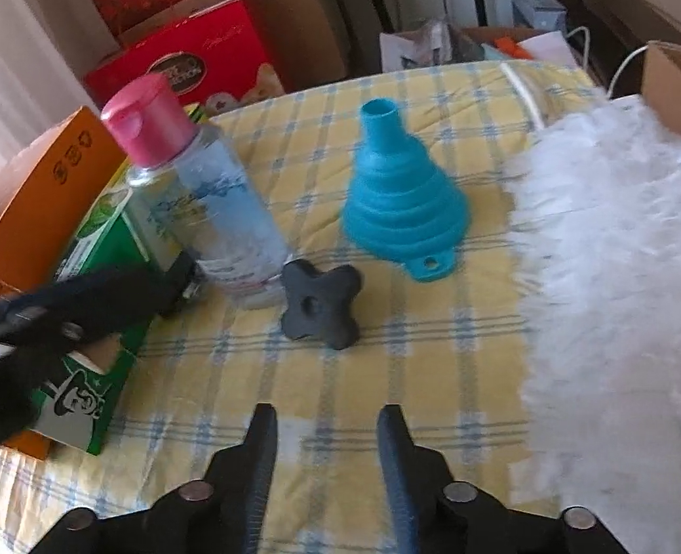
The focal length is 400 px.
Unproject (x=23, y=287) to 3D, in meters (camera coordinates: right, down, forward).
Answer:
(-0.187, 0.002, 0.186)

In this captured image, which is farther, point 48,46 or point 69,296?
point 48,46

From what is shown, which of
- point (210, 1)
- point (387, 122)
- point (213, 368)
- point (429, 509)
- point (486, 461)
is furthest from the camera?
point (210, 1)

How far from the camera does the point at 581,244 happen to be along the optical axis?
13.1cm

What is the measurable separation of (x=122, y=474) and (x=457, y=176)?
246 mm

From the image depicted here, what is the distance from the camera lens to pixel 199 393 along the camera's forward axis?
0.18 metres

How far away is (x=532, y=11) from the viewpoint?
634mm

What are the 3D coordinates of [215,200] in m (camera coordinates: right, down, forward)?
(-0.048, -0.030, 0.150)

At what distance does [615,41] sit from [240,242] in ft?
2.01

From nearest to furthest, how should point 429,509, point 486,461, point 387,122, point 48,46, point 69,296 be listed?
point 429,509 < point 69,296 < point 486,461 < point 387,122 < point 48,46

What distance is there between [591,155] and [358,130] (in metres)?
0.17

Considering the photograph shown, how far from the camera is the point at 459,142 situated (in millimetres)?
240

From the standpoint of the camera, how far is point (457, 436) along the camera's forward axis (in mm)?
141

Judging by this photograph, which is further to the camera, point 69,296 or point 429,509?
point 69,296

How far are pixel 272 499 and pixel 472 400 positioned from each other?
0.09 metres

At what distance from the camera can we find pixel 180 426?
17.6 centimetres

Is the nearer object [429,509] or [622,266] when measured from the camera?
[429,509]

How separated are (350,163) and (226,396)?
0.532 ft

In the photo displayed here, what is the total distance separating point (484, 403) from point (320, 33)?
2.270 ft

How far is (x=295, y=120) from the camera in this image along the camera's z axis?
309 millimetres

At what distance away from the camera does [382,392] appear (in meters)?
0.16

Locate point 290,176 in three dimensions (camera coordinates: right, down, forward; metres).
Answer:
(-0.033, -0.067, 0.264)

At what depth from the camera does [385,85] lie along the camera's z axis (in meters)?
0.30
